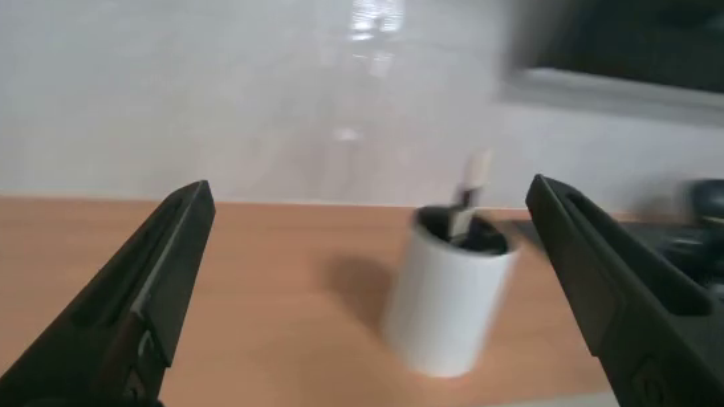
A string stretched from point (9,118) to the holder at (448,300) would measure 87.4 centimeters.
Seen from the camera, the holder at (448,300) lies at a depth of 55.8 centimeters.
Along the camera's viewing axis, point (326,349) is 60.3 centimeters out.
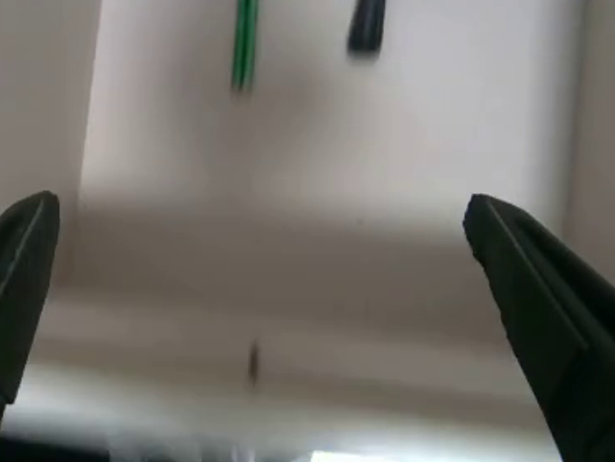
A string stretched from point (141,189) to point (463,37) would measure 25.8 centimeters.
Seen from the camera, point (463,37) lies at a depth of 41.0 centimeters.
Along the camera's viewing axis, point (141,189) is 38.4 centimeters out.
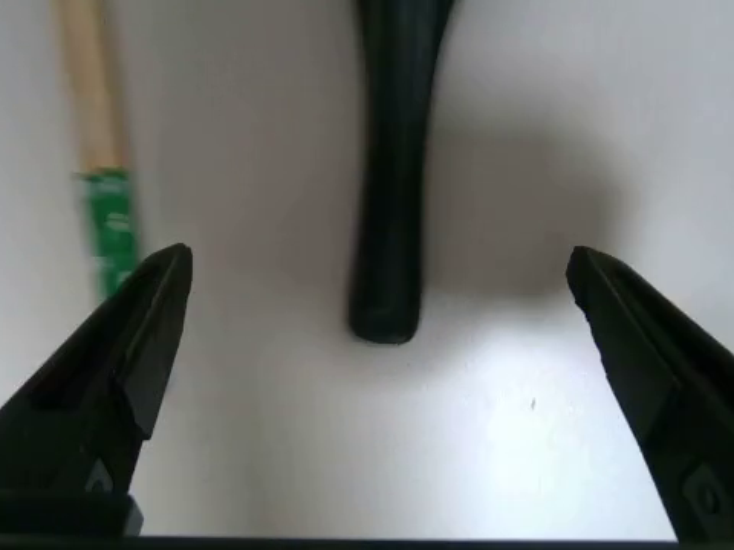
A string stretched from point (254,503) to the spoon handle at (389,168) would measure 14.2 centimeters.
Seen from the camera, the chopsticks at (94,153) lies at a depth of 15.1 centimeters.
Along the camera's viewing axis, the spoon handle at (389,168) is 14.9 centimeters out.
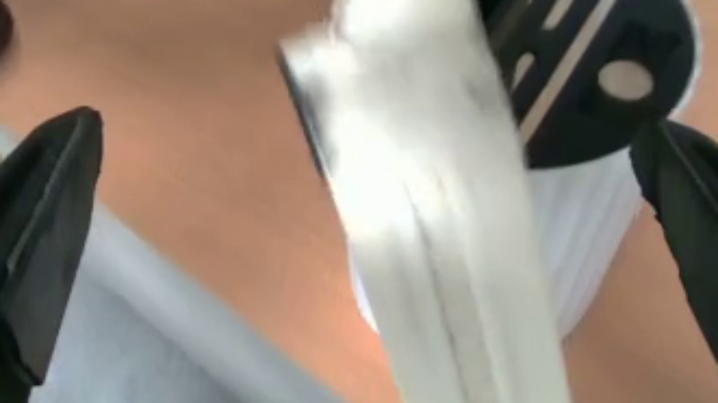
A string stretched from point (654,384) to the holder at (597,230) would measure 17.4 centimeters.
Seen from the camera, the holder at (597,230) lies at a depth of 29.2 centimeters.
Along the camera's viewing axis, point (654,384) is 42.2 centimeters out.
